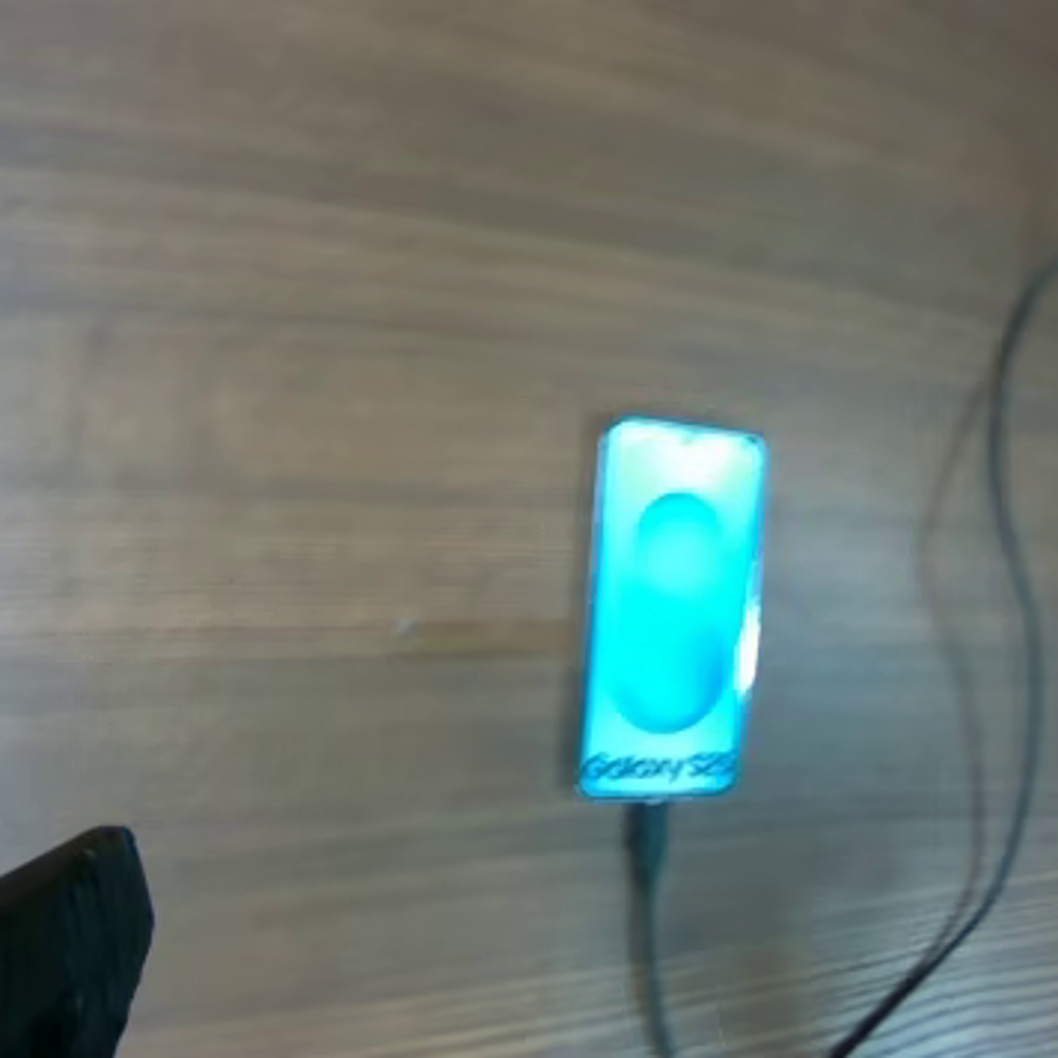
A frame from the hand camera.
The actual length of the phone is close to 6 inches.
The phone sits 15 inches from the camera.
